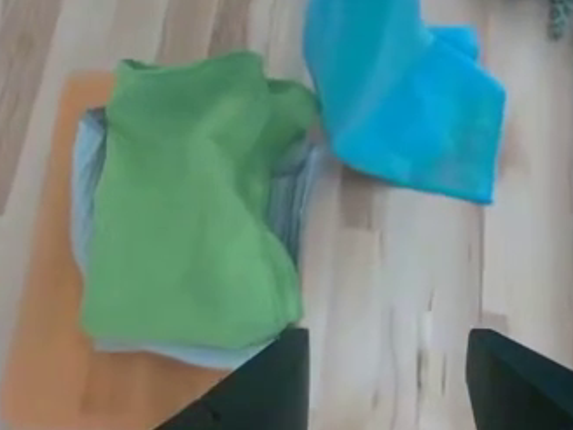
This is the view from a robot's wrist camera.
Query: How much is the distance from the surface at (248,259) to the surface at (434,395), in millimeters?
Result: 197 mm.
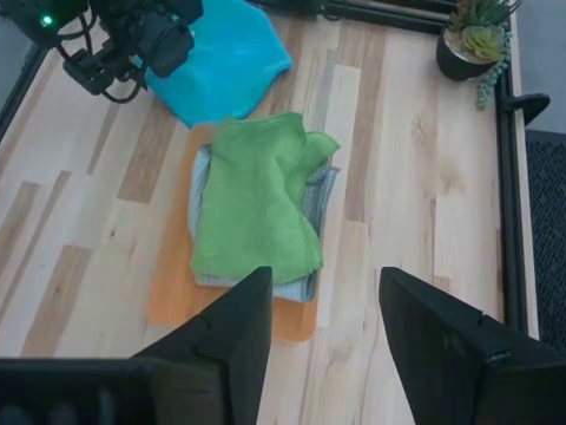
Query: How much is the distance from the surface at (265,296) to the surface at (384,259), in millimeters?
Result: 448 mm.
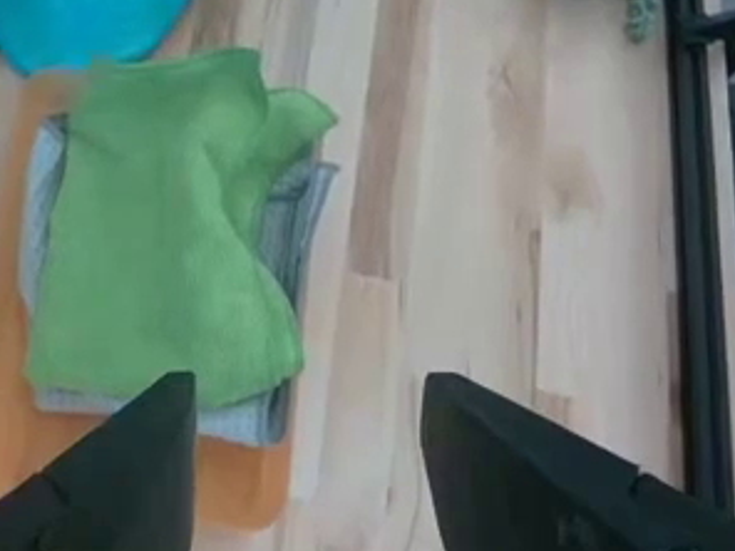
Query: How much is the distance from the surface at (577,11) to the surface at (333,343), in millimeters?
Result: 339 mm.
